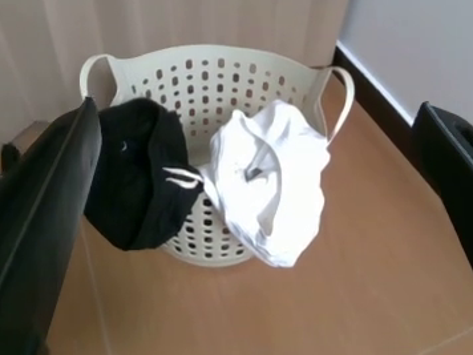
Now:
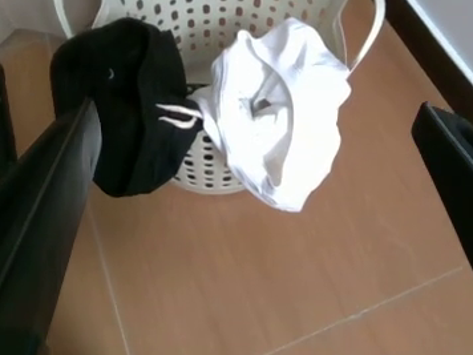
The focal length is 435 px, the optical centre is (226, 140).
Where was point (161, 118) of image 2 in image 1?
[167, 179]
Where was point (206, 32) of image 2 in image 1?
[205, 120]
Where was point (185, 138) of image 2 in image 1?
[187, 199]
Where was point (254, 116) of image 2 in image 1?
[248, 180]
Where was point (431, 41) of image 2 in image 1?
[405, 127]
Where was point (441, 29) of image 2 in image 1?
[413, 116]
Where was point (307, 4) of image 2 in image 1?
[292, 93]
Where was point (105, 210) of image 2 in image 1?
[109, 283]
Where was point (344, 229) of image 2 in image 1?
[338, 299]
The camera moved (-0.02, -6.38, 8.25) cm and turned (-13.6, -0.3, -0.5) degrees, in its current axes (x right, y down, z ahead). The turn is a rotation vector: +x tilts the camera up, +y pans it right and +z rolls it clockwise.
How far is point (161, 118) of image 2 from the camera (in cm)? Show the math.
Same point in image 1: (167, 179)
Lens distortion: small
Without the rotation = (167, 179) rotated by (13.6, 0.3, 0.5) degrees = (169, 75)
Shift in y = 75 − 118 = -43 px
Pixels from centre = 75 − 140 = -65 px
Depth = (focal length × move down − pixels from centre × move ahead) / shift = (435 × (-6.38) − (-65) × 8.25) / (-43) = (-2775.3 − (-536.25)) / (-43) = -2239.05 / (-43) = 52.1 cm
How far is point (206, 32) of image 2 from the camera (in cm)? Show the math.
Same point in image 1: (205, 120)
Lens distortion: small
Without the rotation = (205, 120) rotated by (13.6, 0.3, 0.5) degrees = (207, 13)
Shift in y = 13 − 32 = -19 px
Pixels from centre = 13 − 140 = -127 px
Depth = (focal length × move down − pixels from centre × move ahead) / shift = (435 × (-6.38) − (-127) × 8.25) / (-19) = (-2775.3 − (-1047.75)) / (-19) = -1727.55 / (-19) = 90.9 cm
